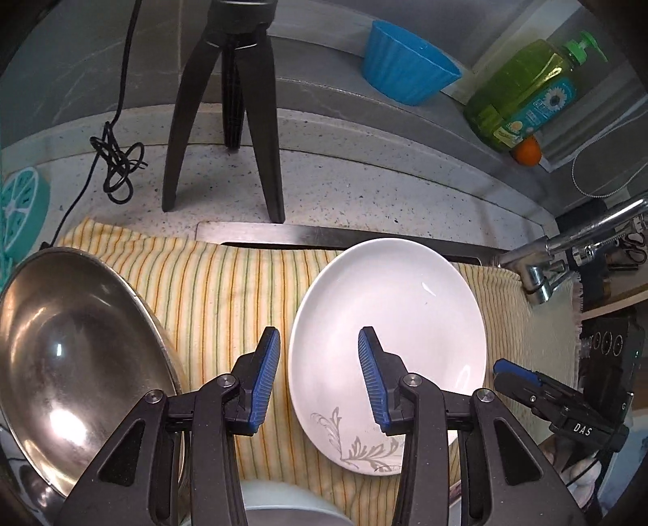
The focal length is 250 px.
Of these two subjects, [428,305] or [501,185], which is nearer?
[428,305]

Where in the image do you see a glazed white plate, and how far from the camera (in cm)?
(389,324), 18.6 cm

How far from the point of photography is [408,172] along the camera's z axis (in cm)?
30.0

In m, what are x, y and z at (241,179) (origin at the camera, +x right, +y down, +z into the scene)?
(-0.077, -0.088, 0.227)

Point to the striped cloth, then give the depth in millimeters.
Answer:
(227, 283), 164 millimeters

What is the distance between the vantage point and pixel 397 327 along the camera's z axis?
0.188 metres

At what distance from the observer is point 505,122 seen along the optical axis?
218 mm

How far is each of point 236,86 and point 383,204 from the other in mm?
202

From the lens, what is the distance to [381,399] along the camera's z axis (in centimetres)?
7.1

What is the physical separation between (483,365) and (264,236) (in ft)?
0.758

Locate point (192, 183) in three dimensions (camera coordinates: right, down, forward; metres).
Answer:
(-0.123, -0.083, 0.209)

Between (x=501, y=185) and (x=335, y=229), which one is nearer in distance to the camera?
(x=335, y=229)

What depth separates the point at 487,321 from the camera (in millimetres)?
233

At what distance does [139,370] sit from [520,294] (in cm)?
42.6

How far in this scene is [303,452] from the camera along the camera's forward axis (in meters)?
0.140

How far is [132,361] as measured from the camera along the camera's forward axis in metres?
0.095

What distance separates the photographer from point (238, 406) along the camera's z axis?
0.067 m

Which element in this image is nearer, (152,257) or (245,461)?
(245,461)

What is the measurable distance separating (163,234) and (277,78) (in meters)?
0.175
